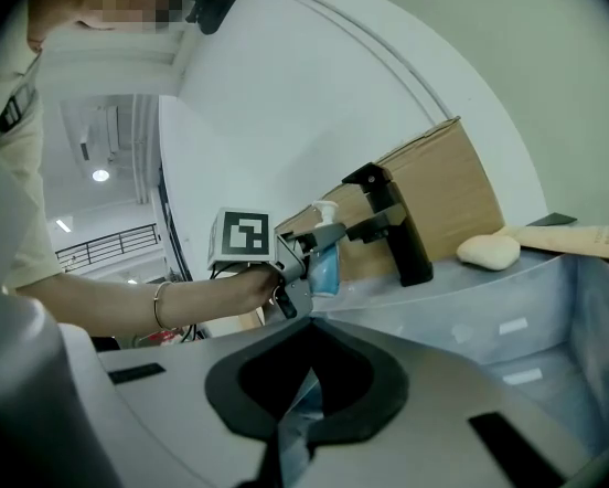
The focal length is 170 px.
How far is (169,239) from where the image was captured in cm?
413.5

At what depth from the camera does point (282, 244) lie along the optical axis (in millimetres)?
199

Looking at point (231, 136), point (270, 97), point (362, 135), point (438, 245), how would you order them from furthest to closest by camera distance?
point (231, 136), point (270, 97), point (362, 135), point (438, 245)

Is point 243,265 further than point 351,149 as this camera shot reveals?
No

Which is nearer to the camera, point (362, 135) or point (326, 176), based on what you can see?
point (362, 135)

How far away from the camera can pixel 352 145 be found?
31.7cm

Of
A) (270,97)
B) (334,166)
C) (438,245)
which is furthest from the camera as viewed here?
(270,97)

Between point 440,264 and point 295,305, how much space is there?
22.8cm

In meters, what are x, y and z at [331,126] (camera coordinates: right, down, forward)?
(0.059, -0.271, 0.333)

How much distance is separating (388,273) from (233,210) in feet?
0.93

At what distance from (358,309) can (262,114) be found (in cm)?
61.3

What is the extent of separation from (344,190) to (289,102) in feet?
1.06

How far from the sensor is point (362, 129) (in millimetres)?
293

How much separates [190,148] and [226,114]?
0.60 meters

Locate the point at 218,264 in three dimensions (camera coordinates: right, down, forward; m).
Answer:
(-0.094, 0.023, 0.175)

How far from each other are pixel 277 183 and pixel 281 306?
0.39m

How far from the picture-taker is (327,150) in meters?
0.36

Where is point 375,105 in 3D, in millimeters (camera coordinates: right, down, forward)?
(139, -279, 259)

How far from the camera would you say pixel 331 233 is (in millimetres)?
234

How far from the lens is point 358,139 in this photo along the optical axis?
1.002 ft

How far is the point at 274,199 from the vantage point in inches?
20.29

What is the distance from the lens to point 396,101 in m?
0.23
